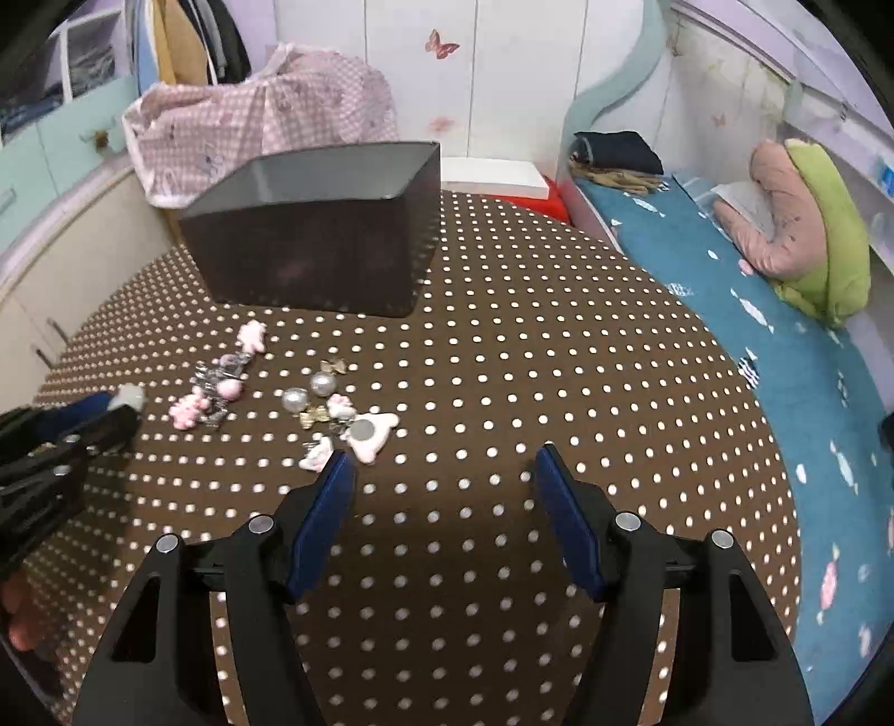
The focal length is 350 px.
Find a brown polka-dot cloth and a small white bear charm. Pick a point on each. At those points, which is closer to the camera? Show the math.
Brown polka-dot cloth: pixel (445, 611), depth: about 9.6 cm
Small white bear charm: pixel (367, 434), depth: about 13.1 cm
Depths: 9.6 < 13.1
Answer: brown polka-dot cloth
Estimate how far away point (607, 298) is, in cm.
19.0
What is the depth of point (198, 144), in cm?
50.0
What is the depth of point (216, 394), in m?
0.140
